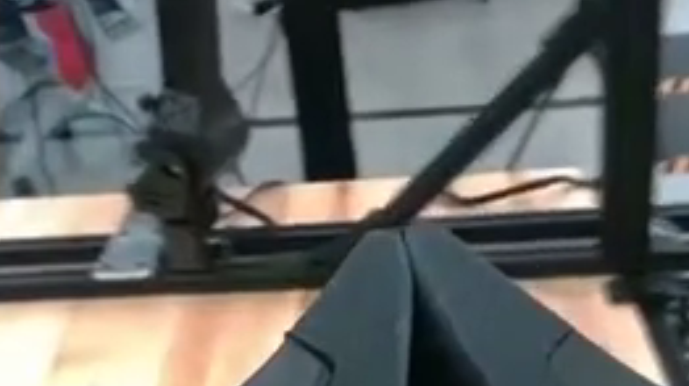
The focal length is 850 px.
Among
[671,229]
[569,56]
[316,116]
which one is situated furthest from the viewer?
[316,116]

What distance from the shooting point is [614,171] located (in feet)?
2.191

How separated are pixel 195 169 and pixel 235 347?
146 mm

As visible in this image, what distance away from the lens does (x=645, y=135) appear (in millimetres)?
650

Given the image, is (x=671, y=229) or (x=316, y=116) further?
(x=316, y=116)

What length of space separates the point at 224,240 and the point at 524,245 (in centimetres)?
26.7

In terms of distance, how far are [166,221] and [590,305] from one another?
1.160 ft

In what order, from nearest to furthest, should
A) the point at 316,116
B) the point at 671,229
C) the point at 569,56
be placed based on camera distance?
1. the point at 569,56
2. the point at 671,229
3. the point at 316,116

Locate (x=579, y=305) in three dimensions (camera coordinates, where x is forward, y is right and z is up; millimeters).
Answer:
(686, 186, -88)

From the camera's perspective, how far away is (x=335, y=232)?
77.7cm

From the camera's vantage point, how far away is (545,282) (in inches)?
28.22

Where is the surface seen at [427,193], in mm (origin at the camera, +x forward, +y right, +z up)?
(698, 67, 1)

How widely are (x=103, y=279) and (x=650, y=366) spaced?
1.486ft

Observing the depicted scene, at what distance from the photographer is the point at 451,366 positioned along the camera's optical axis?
0.084 metres

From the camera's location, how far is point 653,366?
623 millimetres

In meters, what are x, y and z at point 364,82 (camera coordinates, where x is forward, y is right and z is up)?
(3.029, 0.069, 0.398)

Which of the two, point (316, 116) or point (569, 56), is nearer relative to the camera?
point (569, 56)

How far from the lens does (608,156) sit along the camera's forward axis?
663mm

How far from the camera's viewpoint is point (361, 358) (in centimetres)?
7.0

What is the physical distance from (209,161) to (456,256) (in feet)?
1.970

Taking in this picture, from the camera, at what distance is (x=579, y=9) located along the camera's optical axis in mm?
619
